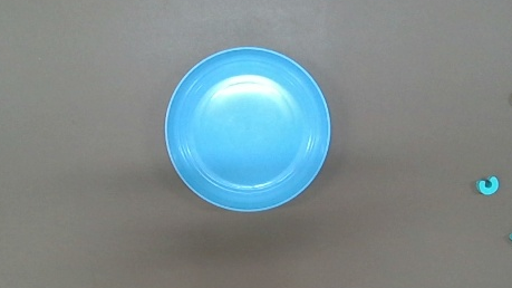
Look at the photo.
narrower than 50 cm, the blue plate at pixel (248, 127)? yes
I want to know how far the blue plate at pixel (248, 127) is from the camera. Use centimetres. 53.9
